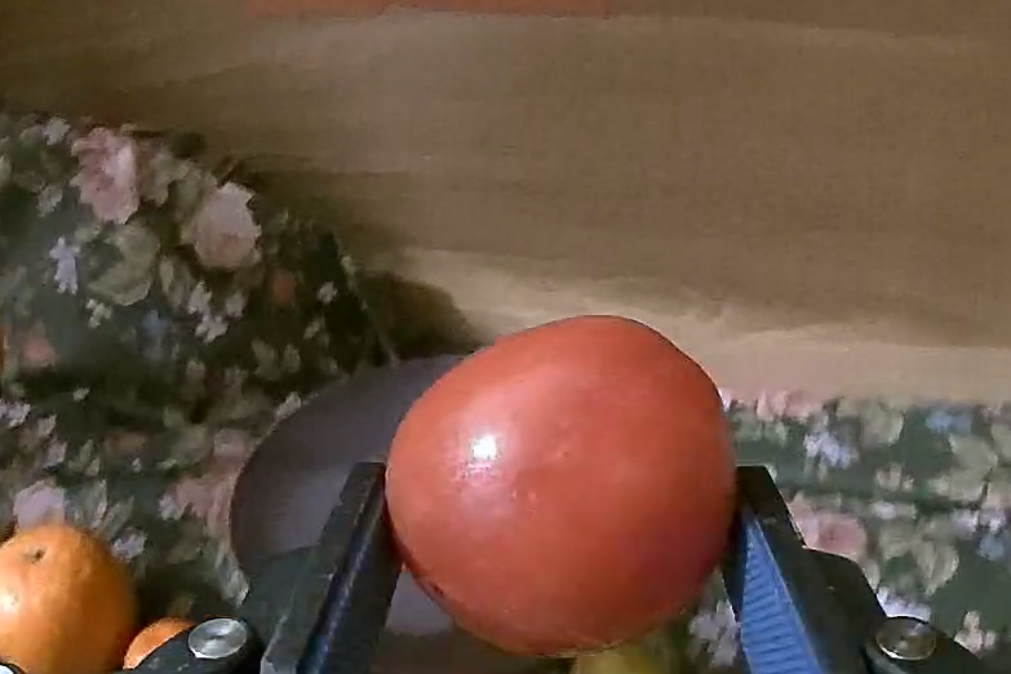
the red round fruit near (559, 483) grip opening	45 mm
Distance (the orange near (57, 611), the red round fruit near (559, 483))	241 mm
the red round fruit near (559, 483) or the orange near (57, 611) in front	The red round fruit
